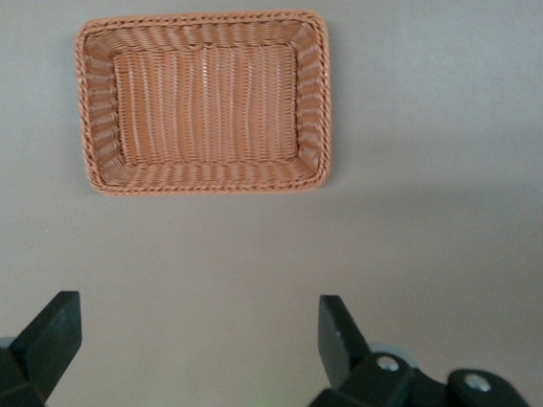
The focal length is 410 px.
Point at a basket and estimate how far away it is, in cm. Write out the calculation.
Location: (198, 102)
Opposite edges: (80, 108), (328, 99)
Apparent size = sqrt((328 - 80)^2 + (108 - 99)^2) = 248 px
Real size ≈ 34.1 cm
Distance from the camera = focal length * real size / apparent size = 410 * 34.1 / 248 = 56.4 cm
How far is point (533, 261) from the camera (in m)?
0.622
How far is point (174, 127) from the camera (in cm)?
61.8
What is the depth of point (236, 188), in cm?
56.7
